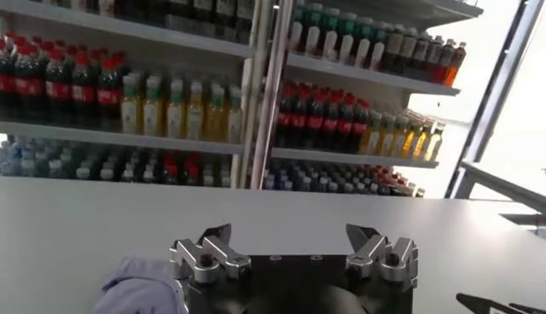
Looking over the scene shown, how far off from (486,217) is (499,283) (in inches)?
11.60

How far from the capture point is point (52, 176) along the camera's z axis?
37.27 inches

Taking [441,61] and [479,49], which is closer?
[441,61]

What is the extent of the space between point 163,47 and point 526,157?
8.235 ft

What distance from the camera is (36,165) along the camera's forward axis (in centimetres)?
94.3

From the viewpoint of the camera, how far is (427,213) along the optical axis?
0.62 m

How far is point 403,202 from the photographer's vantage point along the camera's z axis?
0.65m

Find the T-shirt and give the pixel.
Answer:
(141,286)

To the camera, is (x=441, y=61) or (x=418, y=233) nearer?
(x=418, y=233)

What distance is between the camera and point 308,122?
3.768 ft

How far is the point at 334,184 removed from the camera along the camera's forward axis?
127.1cm

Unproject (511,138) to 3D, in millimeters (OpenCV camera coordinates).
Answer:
(1805, -172, 2109)

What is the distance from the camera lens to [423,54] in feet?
3.95

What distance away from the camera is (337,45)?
1.11m

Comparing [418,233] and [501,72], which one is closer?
[418,233]

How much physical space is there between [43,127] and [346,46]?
1096 mm

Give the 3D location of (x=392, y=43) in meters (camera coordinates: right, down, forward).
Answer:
(0.496, -0.486, 1.158)

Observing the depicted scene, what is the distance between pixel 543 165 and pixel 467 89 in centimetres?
111.5
